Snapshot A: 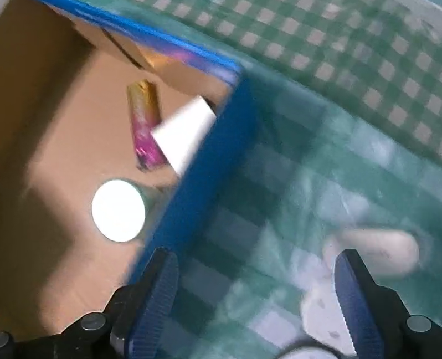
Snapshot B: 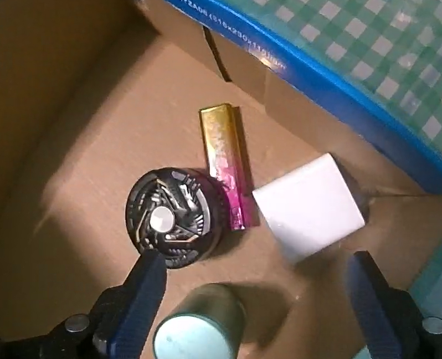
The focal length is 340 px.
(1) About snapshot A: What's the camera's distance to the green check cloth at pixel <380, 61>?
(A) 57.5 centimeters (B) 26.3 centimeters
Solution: (A) 57.5 centimeters
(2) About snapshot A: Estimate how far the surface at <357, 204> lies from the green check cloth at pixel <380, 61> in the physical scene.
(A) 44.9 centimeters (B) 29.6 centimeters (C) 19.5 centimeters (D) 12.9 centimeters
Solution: (A) 44.9 centimeters
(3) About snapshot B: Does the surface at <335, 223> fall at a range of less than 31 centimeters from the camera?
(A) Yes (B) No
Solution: (A) Yes
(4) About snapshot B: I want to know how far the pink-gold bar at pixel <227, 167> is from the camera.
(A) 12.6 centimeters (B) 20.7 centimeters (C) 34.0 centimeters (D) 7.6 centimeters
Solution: (B) 20.7 centimeters
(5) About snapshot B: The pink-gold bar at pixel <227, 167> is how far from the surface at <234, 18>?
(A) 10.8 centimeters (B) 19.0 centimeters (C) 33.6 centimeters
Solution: (A) 10.8 centimeters
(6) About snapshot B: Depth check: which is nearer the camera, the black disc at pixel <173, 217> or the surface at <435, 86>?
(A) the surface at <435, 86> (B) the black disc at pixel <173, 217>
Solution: (B) the black disc at pixel <173, 217>
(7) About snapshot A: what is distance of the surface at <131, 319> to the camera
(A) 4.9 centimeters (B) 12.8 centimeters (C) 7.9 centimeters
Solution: (C) 7.9 centimeters
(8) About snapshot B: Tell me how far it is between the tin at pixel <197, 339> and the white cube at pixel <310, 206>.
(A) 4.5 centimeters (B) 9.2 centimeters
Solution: (B) 9.2 centimeters
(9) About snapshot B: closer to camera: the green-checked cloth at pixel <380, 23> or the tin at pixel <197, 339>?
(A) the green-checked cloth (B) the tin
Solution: (B) the tin
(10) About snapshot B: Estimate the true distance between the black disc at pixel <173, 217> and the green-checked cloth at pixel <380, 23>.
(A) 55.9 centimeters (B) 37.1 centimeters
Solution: (A) 55.9 centimeters
